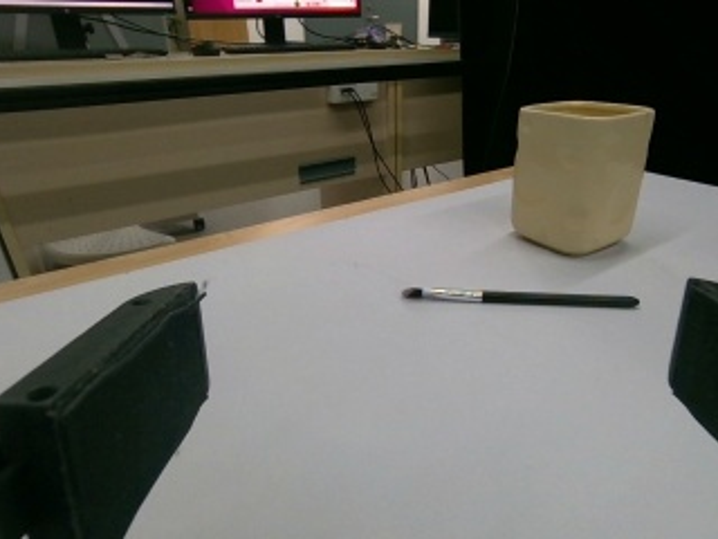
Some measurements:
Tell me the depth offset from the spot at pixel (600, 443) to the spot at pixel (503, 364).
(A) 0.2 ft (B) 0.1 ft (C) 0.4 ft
(A)
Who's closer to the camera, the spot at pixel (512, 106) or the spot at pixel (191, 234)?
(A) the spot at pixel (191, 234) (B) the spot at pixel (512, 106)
(B)
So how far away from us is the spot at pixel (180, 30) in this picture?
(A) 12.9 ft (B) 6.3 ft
(B)
